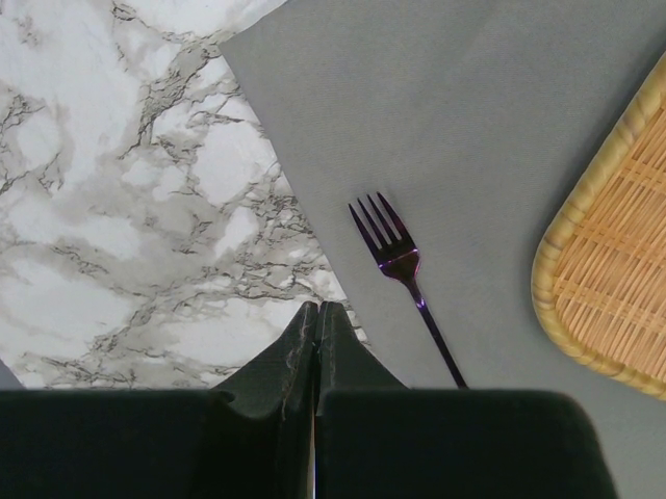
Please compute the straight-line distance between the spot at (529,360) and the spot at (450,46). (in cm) 18.7 cm
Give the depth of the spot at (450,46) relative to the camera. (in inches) 8.3 in
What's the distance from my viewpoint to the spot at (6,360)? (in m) 0.364 m
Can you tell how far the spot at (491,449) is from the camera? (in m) 0.031 m
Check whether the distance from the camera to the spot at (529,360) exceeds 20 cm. yes
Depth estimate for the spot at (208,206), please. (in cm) 27.7 cm
